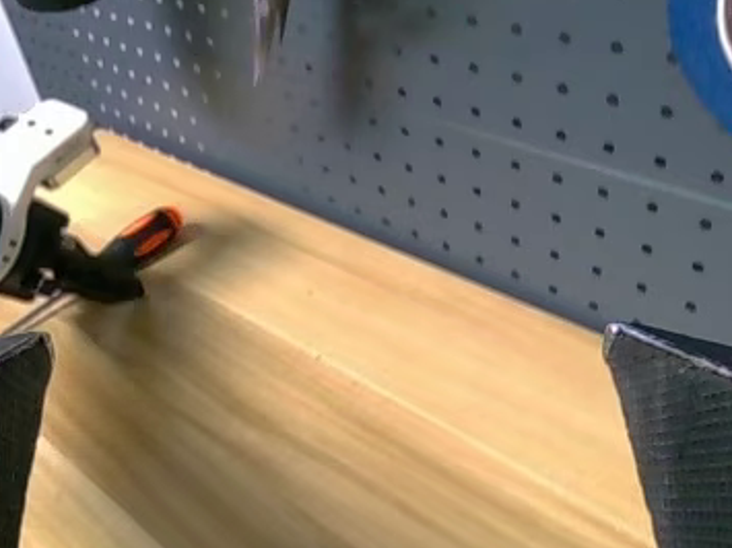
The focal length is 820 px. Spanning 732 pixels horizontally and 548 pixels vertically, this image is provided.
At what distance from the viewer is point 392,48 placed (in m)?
0.44

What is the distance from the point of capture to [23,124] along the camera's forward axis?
45.9 centimetres

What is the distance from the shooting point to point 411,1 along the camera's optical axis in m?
0.41

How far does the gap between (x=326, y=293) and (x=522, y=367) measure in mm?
131

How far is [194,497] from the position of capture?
398 mm

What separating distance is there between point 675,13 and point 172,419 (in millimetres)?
307

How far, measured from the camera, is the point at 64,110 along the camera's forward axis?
1.524 ft

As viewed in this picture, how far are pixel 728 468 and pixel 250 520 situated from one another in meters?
0.33

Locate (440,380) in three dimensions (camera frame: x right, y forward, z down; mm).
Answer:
(38, 440, 57)

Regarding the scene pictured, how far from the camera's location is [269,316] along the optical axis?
19.50 inches

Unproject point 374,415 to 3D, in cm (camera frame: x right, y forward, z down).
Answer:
(0.3, 42.6, 7.4)

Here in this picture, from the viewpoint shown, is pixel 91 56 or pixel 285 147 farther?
pixel 91 56

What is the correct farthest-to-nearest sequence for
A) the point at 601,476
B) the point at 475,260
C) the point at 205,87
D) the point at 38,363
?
the point at 205,87
the point at 475,260
the point at 601,476
the point at 38,363

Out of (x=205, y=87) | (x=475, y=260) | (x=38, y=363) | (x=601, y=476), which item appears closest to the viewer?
(x=38, y=363)

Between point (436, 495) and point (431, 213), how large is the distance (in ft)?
0.61

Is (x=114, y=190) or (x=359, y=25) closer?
(x=359, y=25)

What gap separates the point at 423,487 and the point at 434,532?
0.03 metres

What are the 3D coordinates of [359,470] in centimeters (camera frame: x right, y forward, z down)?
(-0.4, 40.1, 9.7)

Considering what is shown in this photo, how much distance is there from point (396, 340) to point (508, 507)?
0.12 meters

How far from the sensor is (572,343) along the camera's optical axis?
1.463 feet

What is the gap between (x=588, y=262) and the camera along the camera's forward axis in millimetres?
449

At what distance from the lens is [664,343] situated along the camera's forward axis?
9.6 cm

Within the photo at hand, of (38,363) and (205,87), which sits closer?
(38,363)
